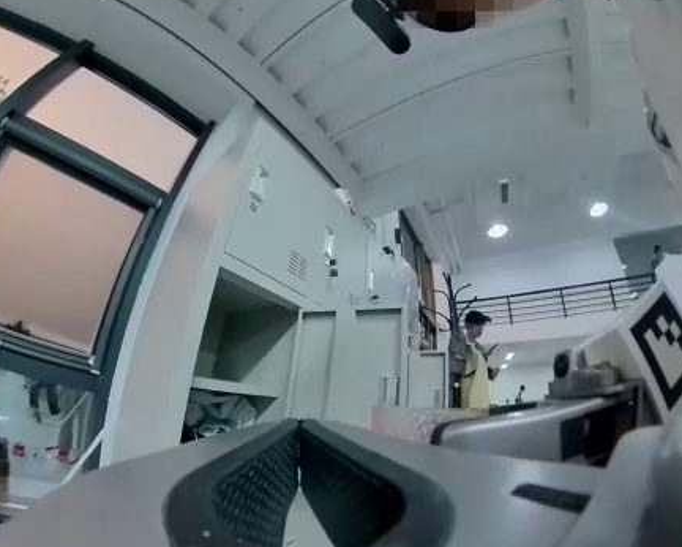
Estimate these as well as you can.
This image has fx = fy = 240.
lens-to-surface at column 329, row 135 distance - 1.728 m
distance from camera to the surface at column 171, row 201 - 0.953 m
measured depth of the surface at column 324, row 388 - 0.474 m
